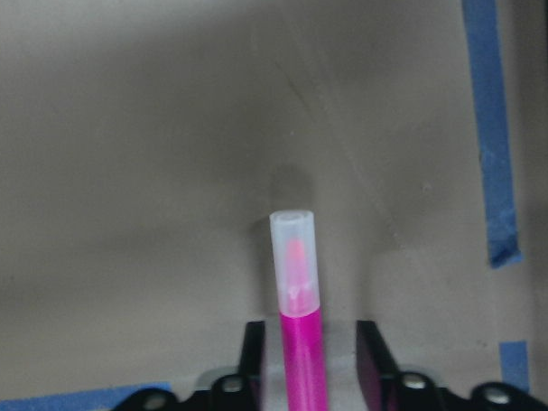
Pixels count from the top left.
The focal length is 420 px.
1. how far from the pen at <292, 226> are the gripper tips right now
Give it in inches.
~1.9 inches
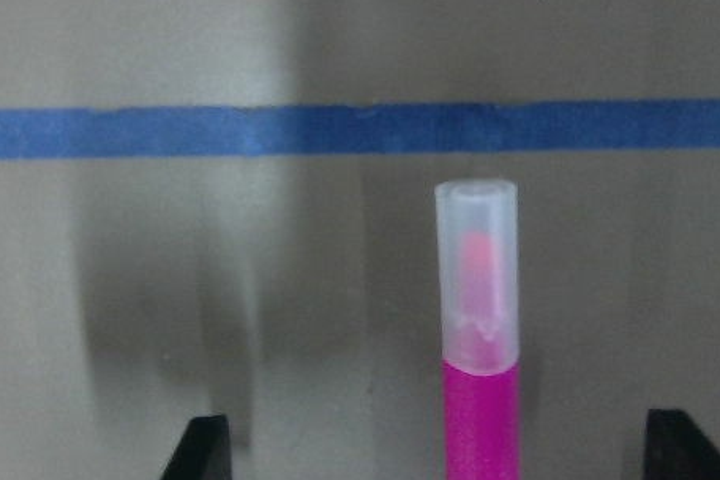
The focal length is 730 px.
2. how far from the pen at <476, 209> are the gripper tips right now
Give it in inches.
~2.1 inches
